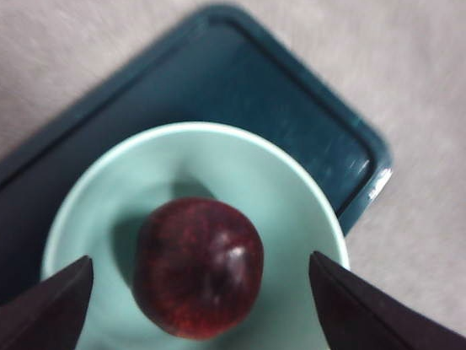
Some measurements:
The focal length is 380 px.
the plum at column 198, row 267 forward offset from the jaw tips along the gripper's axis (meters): 0.022
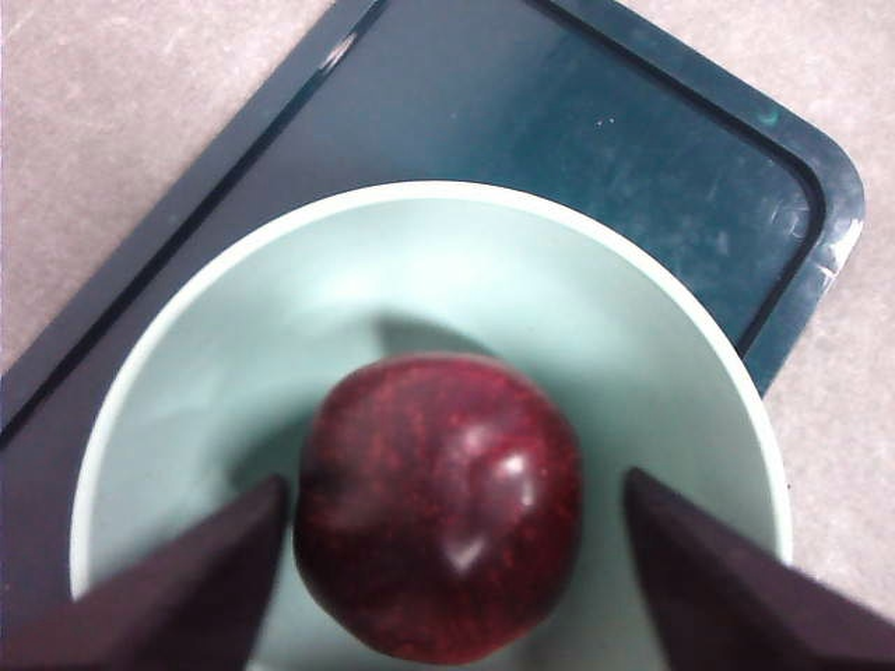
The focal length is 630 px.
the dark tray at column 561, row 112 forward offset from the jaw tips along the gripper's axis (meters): 0.095
